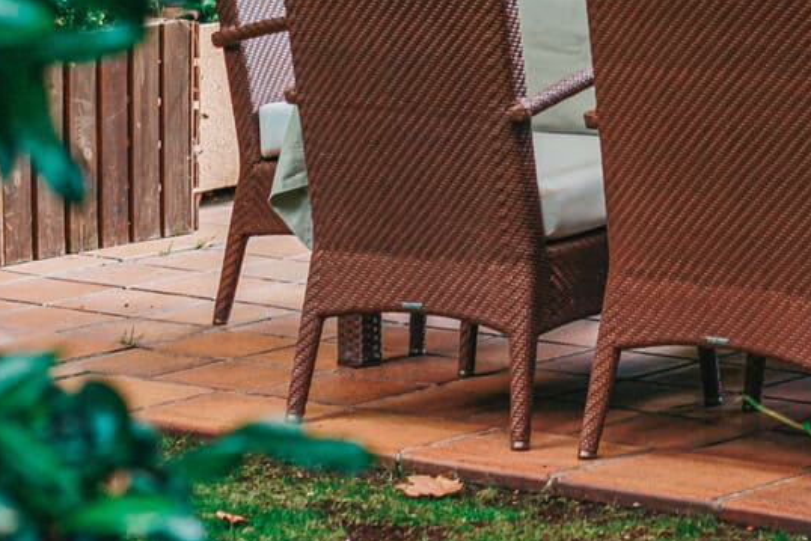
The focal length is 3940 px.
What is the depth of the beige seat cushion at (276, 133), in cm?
894.7
